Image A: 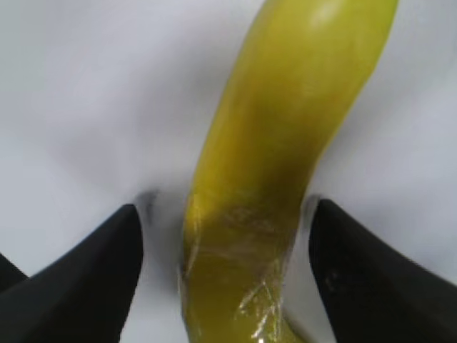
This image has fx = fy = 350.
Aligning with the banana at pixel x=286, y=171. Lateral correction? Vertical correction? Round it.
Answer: Shift 2cm right and 2cm up.
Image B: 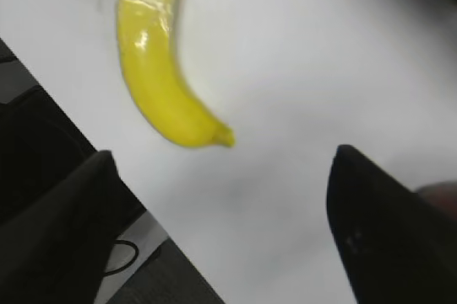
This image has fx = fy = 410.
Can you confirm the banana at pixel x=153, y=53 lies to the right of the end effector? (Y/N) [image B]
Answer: N.
